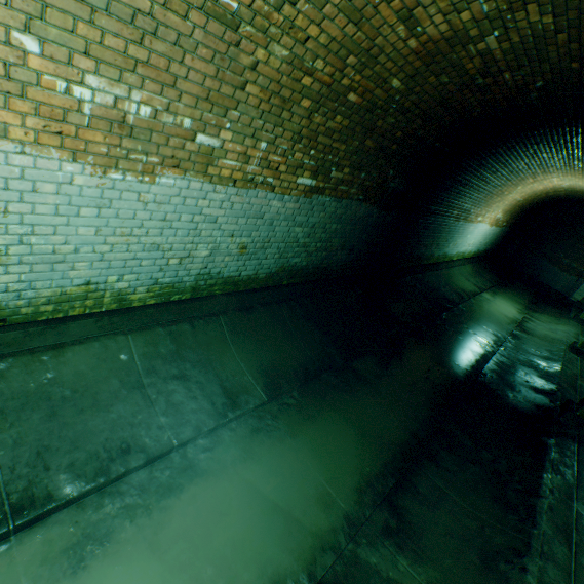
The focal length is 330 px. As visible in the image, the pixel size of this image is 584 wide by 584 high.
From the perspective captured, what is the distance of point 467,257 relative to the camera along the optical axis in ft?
48.3

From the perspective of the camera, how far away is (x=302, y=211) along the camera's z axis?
476 cm

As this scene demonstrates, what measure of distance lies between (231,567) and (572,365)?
10011 mm

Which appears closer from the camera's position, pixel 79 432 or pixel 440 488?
pixel 79 432

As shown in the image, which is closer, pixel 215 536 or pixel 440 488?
pixel 215 536

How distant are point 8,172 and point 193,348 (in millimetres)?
2546

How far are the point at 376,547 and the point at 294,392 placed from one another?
1948 mm

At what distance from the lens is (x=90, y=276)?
3169 mm

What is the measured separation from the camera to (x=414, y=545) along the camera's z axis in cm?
335

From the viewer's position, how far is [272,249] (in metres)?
4.85

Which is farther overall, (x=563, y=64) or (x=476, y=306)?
(x=476, y=306)

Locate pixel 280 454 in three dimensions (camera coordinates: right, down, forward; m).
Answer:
(-0.13, 1.85, 3.77)

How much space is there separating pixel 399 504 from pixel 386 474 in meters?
0.44

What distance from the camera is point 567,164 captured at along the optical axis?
869 centimetres

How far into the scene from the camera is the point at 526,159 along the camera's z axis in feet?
26.5

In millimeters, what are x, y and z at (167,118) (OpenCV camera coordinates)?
(-1040, -1450, 2711)

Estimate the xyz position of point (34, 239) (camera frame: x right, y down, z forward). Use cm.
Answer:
(-209, -43, 264)

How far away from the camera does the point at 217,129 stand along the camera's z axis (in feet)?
10.0

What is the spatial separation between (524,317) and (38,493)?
1460 cm

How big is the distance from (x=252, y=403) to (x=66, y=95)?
3439 millimetres

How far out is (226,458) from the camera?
3.48 metres

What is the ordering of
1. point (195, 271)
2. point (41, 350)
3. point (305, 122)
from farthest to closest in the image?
point (195, 271), point (305, 122), point (41, 350)

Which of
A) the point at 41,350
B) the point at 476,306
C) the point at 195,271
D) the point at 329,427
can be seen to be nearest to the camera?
the point at 41,350
